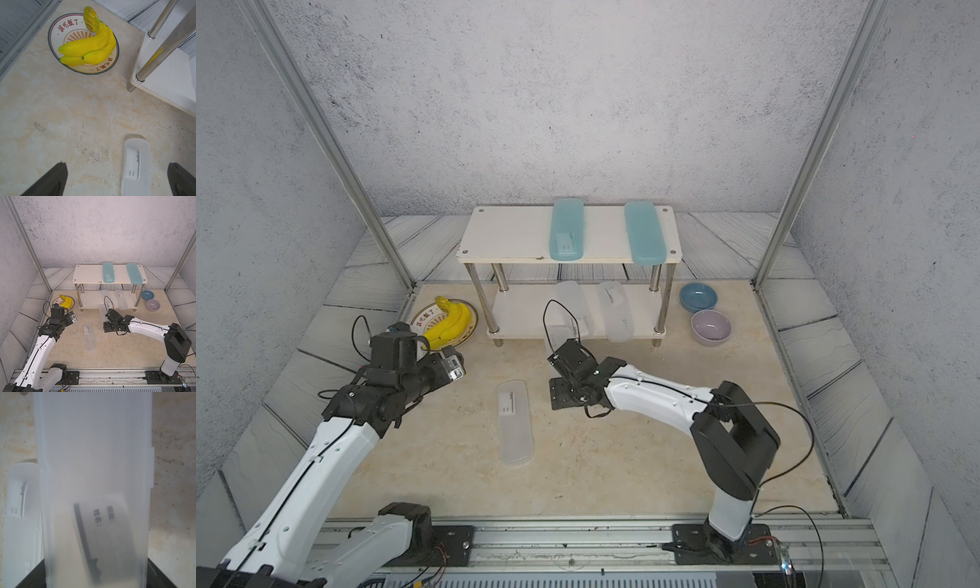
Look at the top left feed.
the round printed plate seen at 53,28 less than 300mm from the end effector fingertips no
